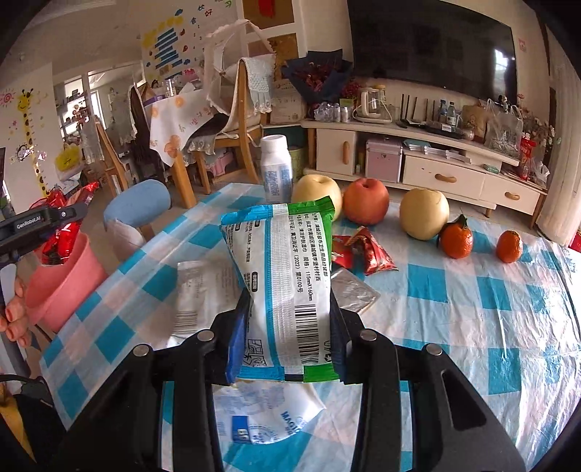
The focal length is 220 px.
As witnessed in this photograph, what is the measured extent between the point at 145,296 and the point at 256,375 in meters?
0.237

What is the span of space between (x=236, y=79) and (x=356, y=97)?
0.747 metres

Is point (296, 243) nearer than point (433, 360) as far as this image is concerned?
No

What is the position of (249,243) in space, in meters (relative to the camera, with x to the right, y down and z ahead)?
(-0.020, 0.003, 0.115)

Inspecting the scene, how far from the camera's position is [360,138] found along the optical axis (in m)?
1.232

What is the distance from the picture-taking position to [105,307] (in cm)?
23.4

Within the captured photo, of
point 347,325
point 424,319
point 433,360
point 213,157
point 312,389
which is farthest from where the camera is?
point 213,157

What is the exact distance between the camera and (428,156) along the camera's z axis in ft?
3.386

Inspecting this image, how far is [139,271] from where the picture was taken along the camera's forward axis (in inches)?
11.53

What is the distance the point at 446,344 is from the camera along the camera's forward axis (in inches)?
6.47

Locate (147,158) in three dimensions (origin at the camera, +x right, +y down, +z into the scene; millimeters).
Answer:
(-978, -551, 1271)

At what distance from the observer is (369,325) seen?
0.665ft

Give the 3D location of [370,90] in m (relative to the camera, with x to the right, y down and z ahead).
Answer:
(0.489, -0.860, 1.031)

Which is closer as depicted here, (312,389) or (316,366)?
(316,366)

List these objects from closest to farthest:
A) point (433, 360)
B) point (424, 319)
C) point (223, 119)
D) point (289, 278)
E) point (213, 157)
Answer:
1. point (433, 360)
2. point (289, 278)
3. point (424, 319)
4. point (223, 119)
5. point (213, 157)

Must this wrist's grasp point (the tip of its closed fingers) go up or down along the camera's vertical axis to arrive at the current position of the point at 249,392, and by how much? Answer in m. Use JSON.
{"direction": "down", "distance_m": 0.086}

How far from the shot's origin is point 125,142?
1.133m

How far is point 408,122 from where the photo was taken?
112.7cm

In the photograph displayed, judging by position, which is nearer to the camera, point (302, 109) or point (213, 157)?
point (302, 109)

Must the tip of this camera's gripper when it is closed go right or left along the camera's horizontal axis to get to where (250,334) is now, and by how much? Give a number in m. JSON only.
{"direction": "left", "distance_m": 0.018}

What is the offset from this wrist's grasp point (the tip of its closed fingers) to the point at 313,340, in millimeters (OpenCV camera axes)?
(11, 11, -36)

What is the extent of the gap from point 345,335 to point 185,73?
1762 millimetres

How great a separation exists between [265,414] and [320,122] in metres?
1.350

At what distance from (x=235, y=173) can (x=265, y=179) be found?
1576mm

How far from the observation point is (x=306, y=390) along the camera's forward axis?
13.9 centimetres

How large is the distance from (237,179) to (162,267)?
4.998 feet

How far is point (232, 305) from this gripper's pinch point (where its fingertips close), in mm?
114
